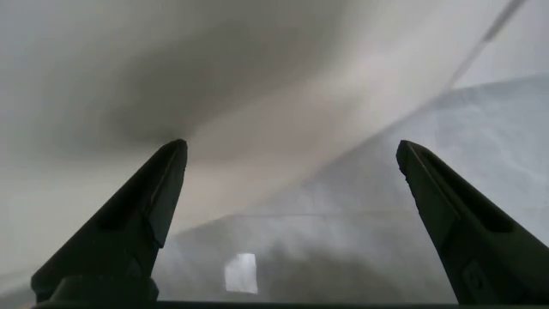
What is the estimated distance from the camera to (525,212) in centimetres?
50.9

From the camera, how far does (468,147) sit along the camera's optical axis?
545 mm

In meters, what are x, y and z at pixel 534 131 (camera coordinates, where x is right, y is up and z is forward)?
(0.472, 0.039, 0.505)

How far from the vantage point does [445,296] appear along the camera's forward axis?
538 millimetres

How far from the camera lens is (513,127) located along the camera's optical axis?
515 millimetres

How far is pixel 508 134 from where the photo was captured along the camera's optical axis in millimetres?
519

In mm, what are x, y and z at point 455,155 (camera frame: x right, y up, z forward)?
(358, -5, 552)

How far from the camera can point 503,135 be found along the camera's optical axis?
52.2cm

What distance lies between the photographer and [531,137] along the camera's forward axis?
507 mm

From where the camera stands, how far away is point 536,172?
1.656 ft

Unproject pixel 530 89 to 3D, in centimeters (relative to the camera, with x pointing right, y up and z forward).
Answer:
(46.8, 11.6, 51.0)

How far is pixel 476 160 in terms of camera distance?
1.770 ft
